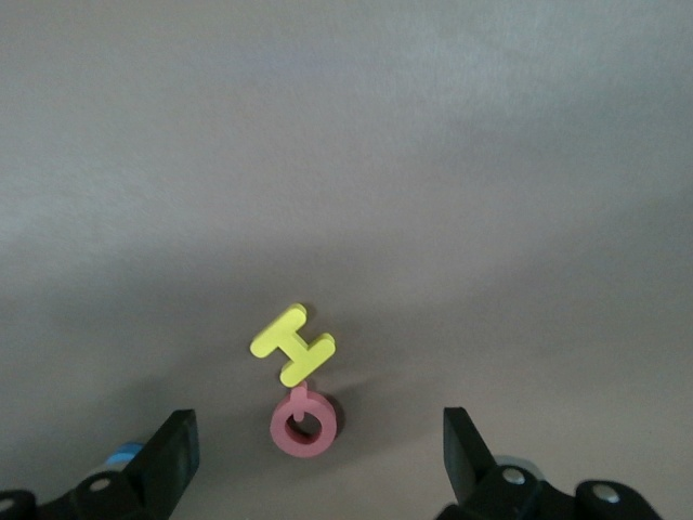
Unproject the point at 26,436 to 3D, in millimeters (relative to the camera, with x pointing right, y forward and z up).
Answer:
(-164, 211, -88)

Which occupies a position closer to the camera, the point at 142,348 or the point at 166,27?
the point at 166,27

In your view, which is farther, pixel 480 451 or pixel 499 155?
pixel 499 155

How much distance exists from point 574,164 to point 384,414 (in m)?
0.15

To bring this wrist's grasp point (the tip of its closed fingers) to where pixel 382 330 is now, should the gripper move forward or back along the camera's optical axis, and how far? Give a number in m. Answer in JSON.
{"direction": "forward", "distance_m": 0.038}

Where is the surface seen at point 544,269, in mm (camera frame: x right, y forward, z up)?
(92, 197, -4)

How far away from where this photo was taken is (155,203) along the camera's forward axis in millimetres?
189

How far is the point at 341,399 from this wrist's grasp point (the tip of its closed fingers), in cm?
4.7

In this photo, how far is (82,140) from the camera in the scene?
0.18 meters

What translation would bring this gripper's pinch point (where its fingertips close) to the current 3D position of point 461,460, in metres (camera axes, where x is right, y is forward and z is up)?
(0.044, -0.040, 0.001)

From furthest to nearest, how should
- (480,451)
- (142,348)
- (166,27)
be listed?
(142,348) → (166,27) → (480,451)

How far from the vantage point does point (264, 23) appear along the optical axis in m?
0.17

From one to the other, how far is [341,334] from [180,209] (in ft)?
0.31

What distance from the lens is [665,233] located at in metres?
0.19

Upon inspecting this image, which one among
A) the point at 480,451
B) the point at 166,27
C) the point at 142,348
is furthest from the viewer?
the point at 142,348

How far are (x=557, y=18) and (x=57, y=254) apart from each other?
0.24 meters

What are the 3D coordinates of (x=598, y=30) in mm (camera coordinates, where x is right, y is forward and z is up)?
(106, 177, 99)

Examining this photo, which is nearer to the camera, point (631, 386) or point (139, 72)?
point (139, 72)

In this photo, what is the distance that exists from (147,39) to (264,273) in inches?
4.39

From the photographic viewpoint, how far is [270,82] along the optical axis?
7.08 inches

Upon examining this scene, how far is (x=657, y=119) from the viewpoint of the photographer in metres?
0.18

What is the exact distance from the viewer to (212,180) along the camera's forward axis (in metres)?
0.19

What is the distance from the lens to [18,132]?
7.18 inches

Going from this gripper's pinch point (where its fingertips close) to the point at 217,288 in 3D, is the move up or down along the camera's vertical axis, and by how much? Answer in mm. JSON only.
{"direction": "up", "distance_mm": 47}

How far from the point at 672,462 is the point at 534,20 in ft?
0.75

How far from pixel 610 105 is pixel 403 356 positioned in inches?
5.79

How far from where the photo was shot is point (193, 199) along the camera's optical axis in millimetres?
189
